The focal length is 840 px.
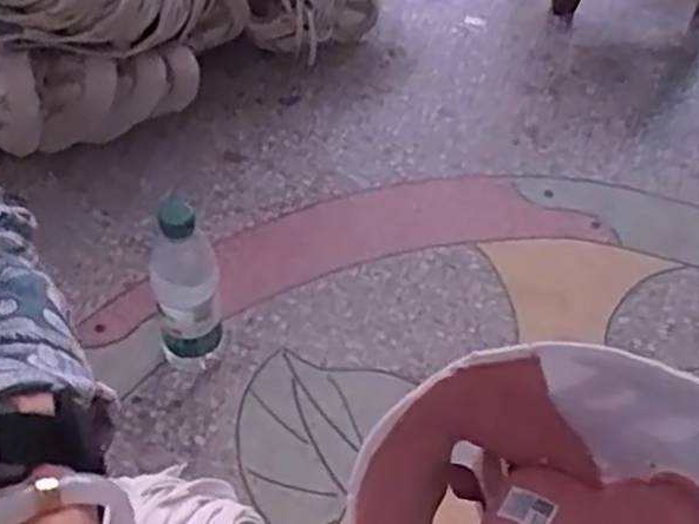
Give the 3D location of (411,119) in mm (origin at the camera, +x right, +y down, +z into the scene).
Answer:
(88, -203, 1198)

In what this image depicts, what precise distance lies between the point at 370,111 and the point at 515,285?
0.333 meters

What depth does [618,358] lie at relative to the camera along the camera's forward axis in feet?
1.287

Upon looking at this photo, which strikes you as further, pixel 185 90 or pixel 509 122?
pixel 509 122

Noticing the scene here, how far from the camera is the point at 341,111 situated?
1179mm

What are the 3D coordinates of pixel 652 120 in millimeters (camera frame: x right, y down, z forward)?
(428, -199, 1182)

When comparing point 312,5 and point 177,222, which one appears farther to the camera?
point 312,5

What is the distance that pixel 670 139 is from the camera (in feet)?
3.771

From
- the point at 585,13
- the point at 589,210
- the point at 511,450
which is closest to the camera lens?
the point at 511,450

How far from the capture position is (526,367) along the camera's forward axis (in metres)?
0.423

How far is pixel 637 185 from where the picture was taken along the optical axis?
111.6 centimetres

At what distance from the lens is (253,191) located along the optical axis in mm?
1073

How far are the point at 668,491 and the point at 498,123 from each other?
84.4 centimetres

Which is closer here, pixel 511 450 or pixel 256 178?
pixel 511 450

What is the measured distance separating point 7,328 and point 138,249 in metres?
0.743

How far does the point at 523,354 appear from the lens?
16.41 inches

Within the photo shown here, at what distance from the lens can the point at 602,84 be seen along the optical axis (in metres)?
1.235

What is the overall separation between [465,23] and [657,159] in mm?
389

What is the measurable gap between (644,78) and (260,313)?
2.283 ft

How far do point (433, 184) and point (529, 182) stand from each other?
131 mm

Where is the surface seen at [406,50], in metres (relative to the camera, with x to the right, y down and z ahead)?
(0.086, -0.317, 1.257)

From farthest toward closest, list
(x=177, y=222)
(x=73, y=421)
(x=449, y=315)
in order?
(x=449, y=315), (x=177, y=222), (x=73, y=421)

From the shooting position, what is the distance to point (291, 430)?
0.874m
